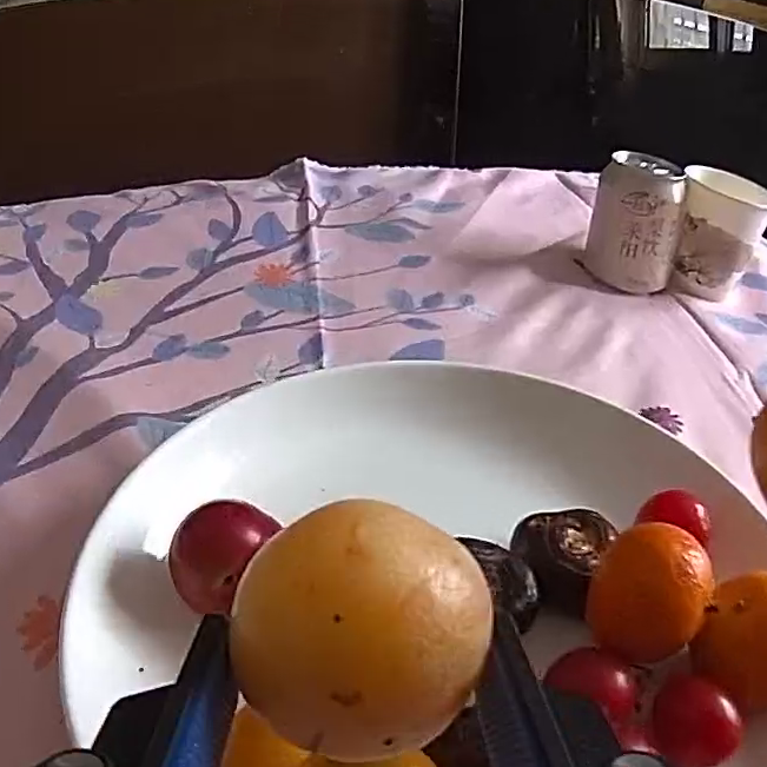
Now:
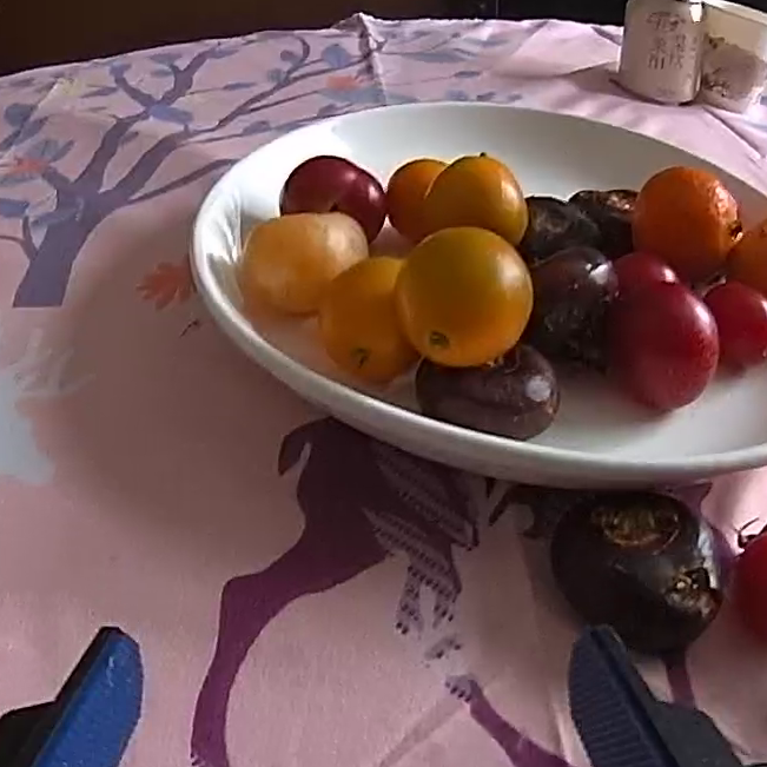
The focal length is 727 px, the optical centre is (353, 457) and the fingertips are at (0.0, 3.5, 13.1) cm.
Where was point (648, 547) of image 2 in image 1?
out of view
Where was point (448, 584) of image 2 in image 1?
out of view
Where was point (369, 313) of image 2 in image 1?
out of view
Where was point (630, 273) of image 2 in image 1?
[577, 678]
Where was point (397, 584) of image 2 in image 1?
out of view
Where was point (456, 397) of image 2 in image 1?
out of view
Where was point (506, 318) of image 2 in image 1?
out of view
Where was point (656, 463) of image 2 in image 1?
out of view
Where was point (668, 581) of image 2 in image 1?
out of view
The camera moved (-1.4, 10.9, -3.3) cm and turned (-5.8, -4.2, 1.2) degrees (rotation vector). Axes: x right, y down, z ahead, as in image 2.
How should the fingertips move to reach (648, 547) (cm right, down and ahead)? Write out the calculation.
In image 1: out of view, so can't triangulate
Depth ≈ 16.5 cm
Right of the camera ≈ 7.2 cm
Down from the camera ≈ 2.2 cm
From the fingertips = (right, down, depth) - fingertips = (7.2, 2.2, 16.5) - (0.0, 3.5, 13.1) = (7.2, -1.3, 3.4) cm
Between the fingers? no
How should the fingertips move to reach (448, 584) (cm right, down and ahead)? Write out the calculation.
In image 1: out of view, so can't triangulate
Depth ≈ 18.5 cm
Right of the camera = (x - centre x) · depth / focal length = (448 - 353) · 18.5 / 727 = 2.4 cm
Down from the camera = (y - centre y) · depth / focal length = (584 - 457) · 18.5 / 727 = 3.2 cm
From the fingertips = (right, down, depth) - fingertips = (2.4, 3.2, 18.5) - (0.0, 3.5, 13.1) = (2.4, -0.3, 5.4) cm
Between the fingers? no
